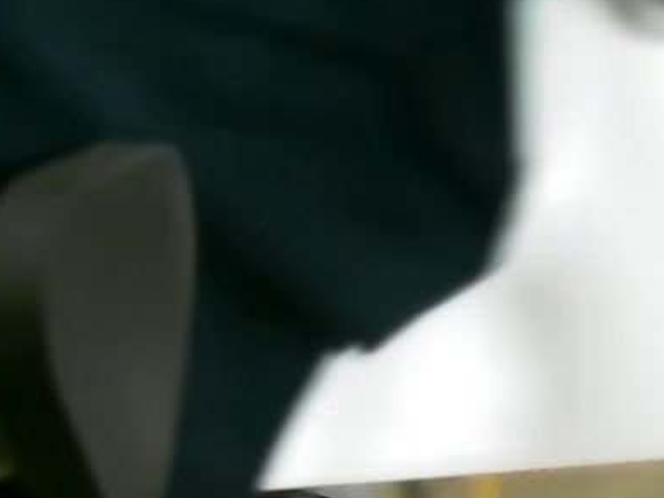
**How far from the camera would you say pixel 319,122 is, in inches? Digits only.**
8.9

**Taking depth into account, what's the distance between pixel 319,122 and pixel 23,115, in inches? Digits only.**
2.8

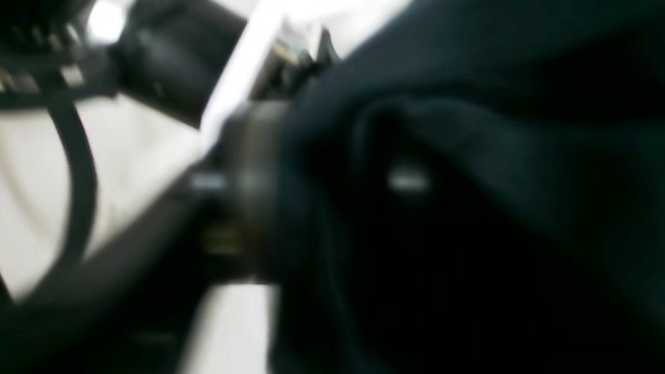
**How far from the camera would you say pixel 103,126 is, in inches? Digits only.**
13.6

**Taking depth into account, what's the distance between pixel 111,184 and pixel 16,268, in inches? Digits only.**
4.0

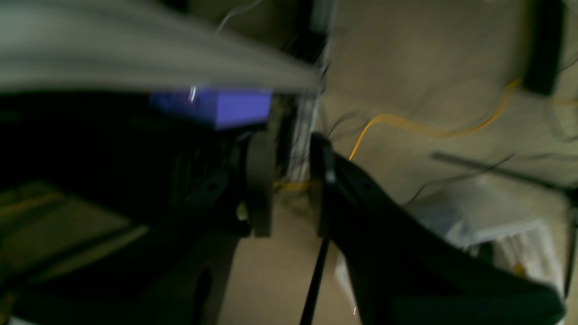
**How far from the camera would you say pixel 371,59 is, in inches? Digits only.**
17.0

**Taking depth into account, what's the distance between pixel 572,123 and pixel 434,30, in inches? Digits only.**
10.2

